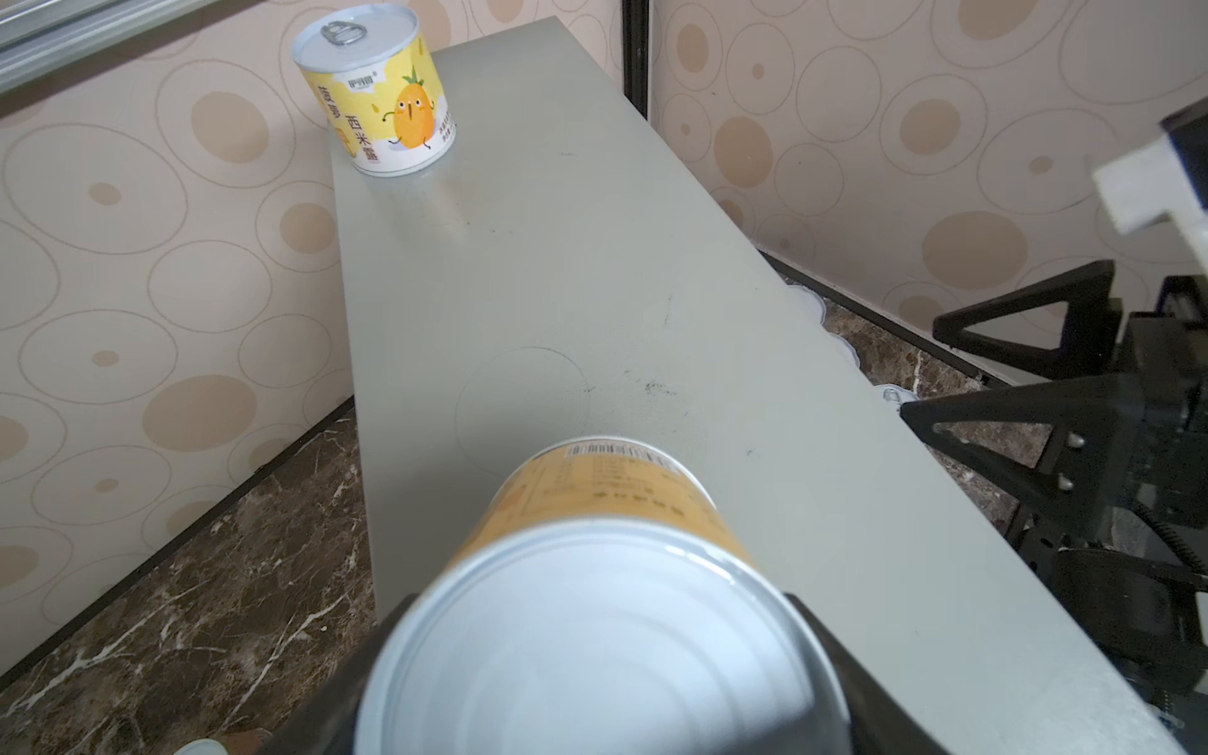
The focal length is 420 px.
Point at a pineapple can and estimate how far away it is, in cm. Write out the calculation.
Pixel: (376, 87)
Edge pixels: (324, 111), (435, 69)
Size in the image = √((435 − 324)² + (111 − 69)²) = 119 px
Actual size ≈ 7.0 cm
Depth = focal length × actual size / size in the image = 420 × 7.0 / 119 = 24.7 cm
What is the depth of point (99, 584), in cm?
52.4
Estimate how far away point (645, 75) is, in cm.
70.1
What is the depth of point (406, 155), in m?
0.273
